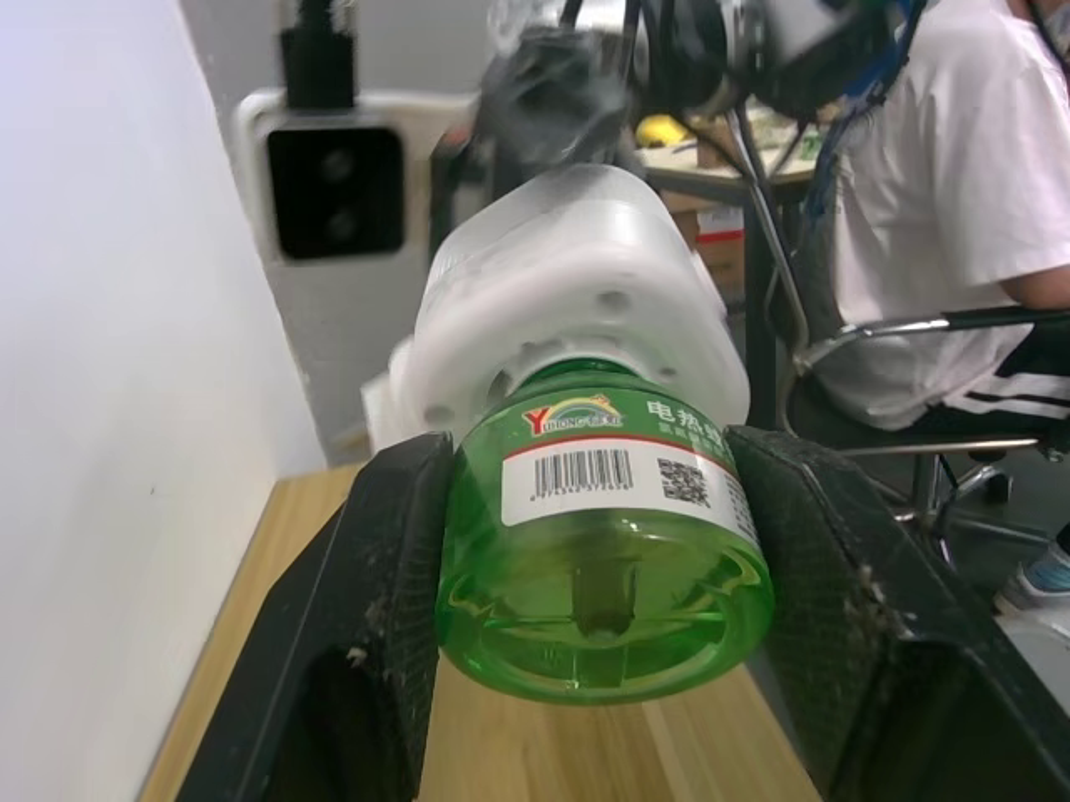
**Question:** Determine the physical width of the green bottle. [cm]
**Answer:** About 4 cm

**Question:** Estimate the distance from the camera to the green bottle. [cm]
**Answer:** About 7 cm

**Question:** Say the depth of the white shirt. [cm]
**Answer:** About 78 cm

